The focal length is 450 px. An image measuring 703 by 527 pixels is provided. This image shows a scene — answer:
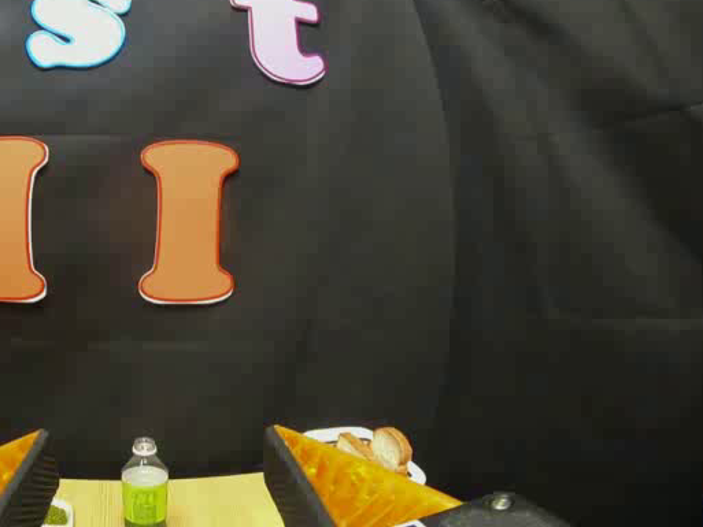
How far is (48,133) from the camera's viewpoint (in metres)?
0.568

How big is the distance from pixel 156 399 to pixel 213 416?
0.115 m

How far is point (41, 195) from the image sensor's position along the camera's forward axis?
56.7 cm

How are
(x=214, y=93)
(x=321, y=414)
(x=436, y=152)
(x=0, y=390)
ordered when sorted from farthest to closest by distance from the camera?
(x=436, y=152) → (x=321, y=414) → (x=214, y=93) → (x=0, y=390)

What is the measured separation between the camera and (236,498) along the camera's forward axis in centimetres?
63.5

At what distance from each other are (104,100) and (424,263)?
732 millimetres

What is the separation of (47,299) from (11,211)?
17.8cm

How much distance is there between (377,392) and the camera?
921mm

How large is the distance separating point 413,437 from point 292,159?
0.750 m

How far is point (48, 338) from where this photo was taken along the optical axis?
58.5 centimetres

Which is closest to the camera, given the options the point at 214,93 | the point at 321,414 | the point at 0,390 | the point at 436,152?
the point at 0,390

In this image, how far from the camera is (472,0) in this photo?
886 mm

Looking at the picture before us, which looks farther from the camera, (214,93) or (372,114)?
(372,114)

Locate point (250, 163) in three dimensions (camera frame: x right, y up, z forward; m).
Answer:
(-0.175, 0.203, 0.759)

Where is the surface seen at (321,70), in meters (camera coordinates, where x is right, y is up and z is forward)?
(-0.031, 0.445, 0.843)

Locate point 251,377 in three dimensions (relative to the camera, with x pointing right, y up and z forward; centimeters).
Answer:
(-17.1, -23.7, 77.5)

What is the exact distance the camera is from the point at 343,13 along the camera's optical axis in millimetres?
889

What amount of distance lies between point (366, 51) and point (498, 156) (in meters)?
0.386

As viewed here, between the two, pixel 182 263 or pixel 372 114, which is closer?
pixel 182 263

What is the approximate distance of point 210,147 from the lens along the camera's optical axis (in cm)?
71.8

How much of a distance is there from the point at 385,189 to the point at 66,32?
2.351 ft

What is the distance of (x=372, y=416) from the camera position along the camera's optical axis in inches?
36.25

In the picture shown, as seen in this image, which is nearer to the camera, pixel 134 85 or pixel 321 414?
pixel 134 85
